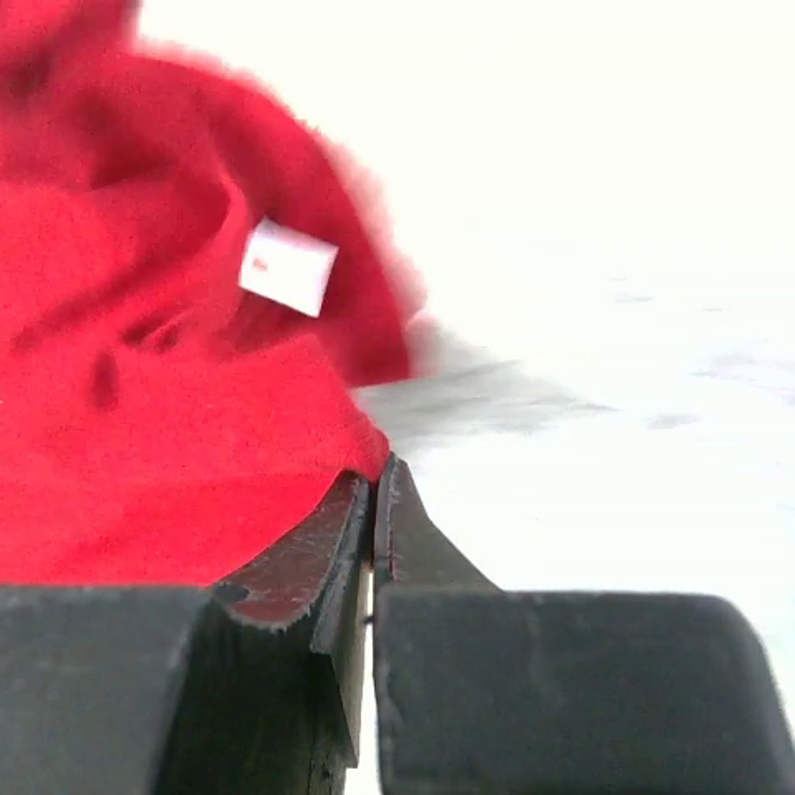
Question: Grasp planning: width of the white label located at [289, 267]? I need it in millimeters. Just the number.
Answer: 29

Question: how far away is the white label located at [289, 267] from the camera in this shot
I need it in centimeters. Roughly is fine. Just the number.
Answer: 22

